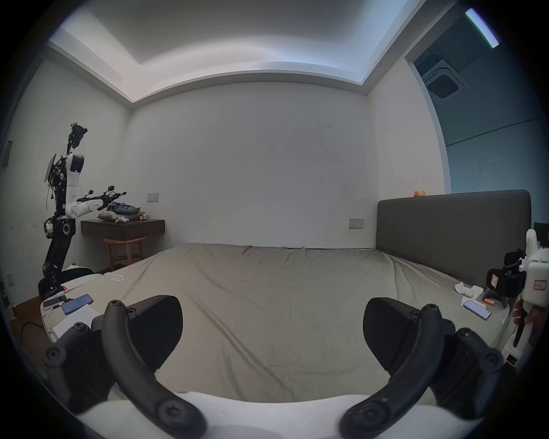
the surface at column 175, row 270-the surface at column 242, row 171 closer to camera: the surface at column 175, row 270
depth at the surface at column 320, row 188: 150 centimetres
the surface at column 294, row 86 camera distance: 144 centimetres
distance camera to the surface at column 377, row 289: 63 centimetres
the surface at column 377, row 289 distance from the surface at column 294, row 86: 205 centimetres
depth of the surface at column 284, row 221: 151 centimetres
Euclidean distance the surface at column 284, row 221 to the surface at column 175, row 270: 102 centimetres
